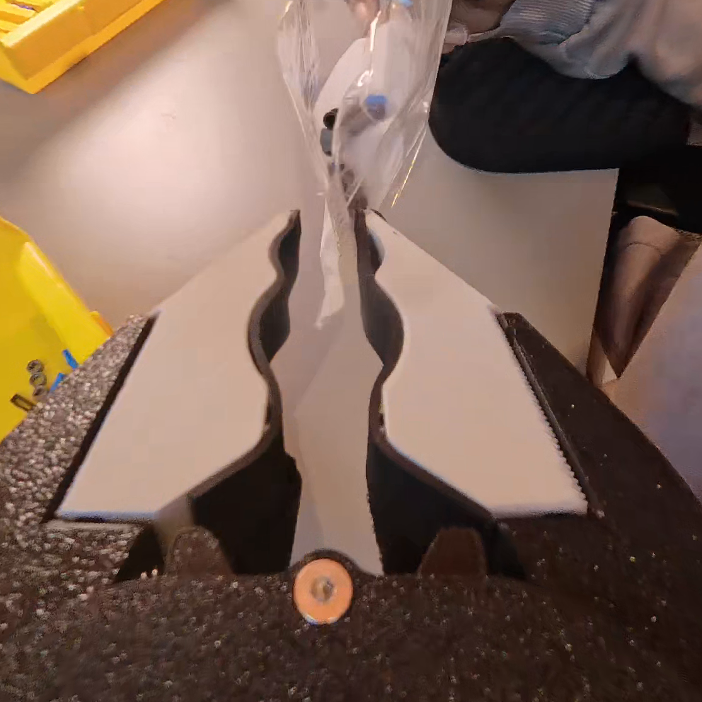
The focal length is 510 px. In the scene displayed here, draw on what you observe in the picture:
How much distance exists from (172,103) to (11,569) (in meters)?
0.371

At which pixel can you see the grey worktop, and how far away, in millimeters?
(124, 150), 332 millimeters

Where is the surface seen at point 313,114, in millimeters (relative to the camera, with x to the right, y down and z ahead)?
(-12, -73, 144)

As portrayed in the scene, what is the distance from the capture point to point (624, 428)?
0.258ft

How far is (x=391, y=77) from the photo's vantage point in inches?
4.99

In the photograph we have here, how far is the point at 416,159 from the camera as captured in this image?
33.7 cm

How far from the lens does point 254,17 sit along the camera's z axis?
0.393m

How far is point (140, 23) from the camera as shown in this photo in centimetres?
38.5

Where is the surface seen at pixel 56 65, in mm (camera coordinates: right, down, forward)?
(-223, -216, 346)

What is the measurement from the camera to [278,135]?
34.2 centimetres

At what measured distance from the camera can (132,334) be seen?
0.090 m

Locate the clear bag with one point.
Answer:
[366, 55]

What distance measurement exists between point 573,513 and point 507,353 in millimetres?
29

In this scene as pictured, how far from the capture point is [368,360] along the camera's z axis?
0.282m
